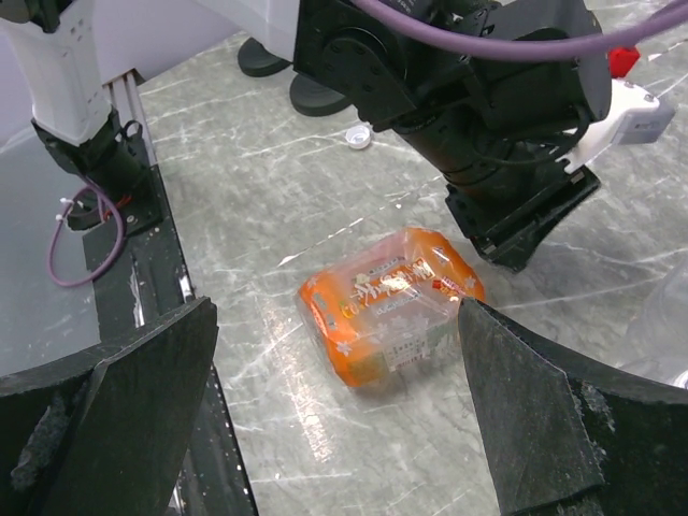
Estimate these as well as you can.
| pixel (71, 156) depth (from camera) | 505 millimetres |
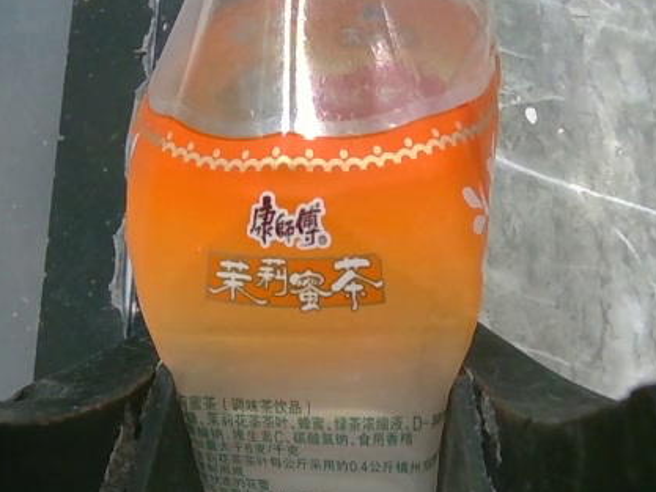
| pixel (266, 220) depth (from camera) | 79 millimetres |
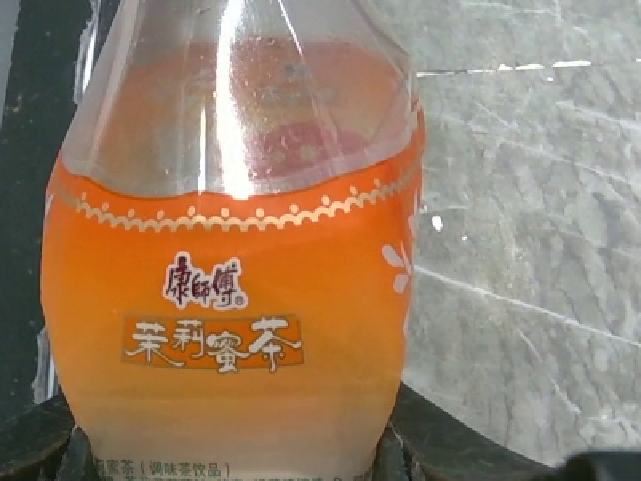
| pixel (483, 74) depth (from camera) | 343 millimetres |
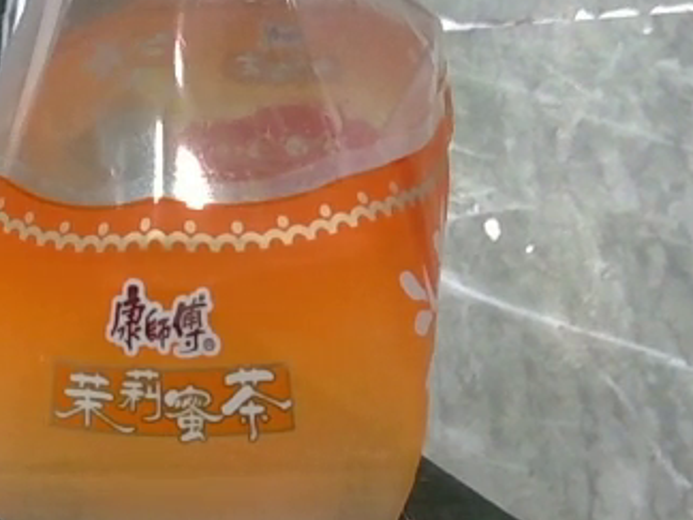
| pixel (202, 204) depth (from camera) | 78 millimetres |
